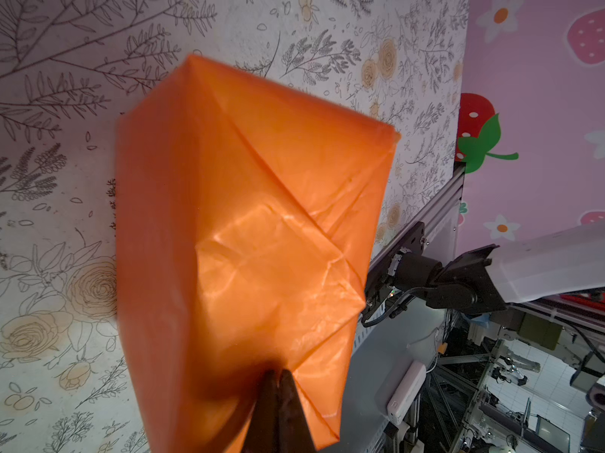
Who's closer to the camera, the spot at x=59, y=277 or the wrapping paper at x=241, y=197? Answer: wrapping paper at x=241, y=197
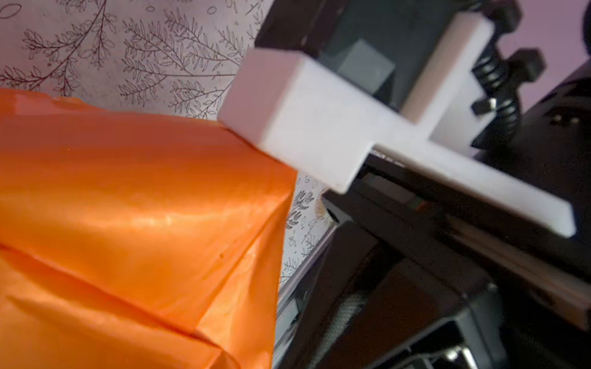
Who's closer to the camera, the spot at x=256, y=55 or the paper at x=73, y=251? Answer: paper at x=73, y=251
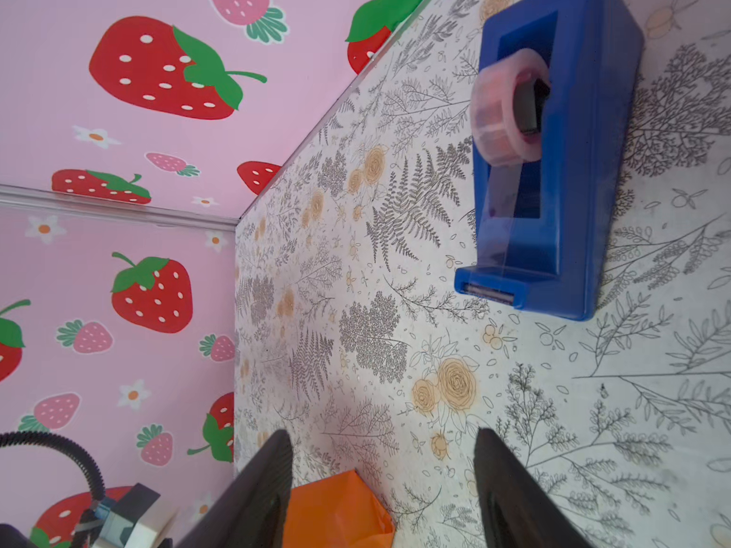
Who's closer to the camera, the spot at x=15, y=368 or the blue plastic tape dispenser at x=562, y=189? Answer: blue plastic tape dispenser at x=562, y=189
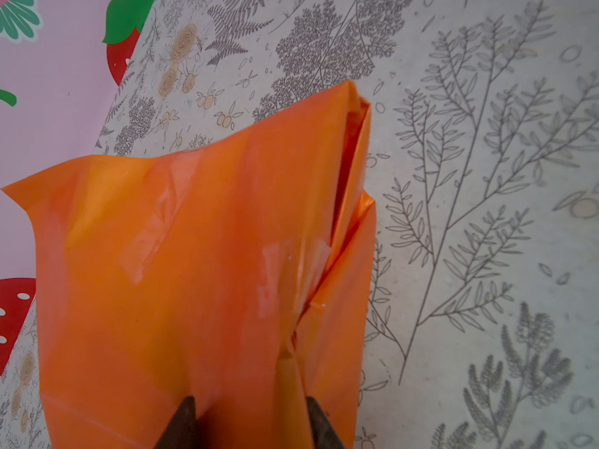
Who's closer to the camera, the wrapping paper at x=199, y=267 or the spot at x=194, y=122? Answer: wrapping paper at x=199, y=267
